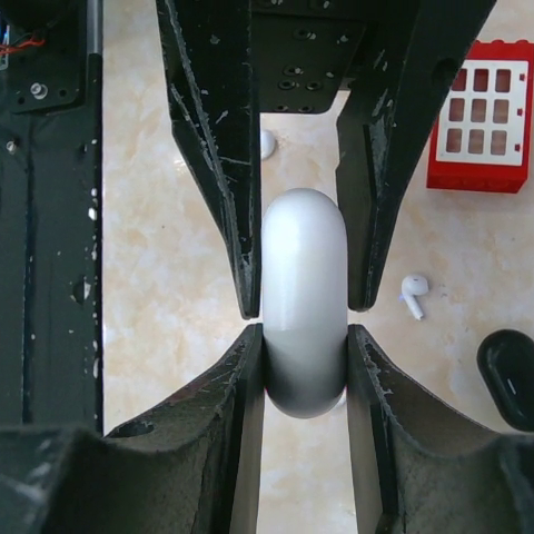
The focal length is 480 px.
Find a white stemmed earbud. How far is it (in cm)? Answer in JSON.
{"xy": [414, 288], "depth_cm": 33.1}
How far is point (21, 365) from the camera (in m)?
0.381
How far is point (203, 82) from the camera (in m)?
0.120
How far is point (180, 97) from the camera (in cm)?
12.4
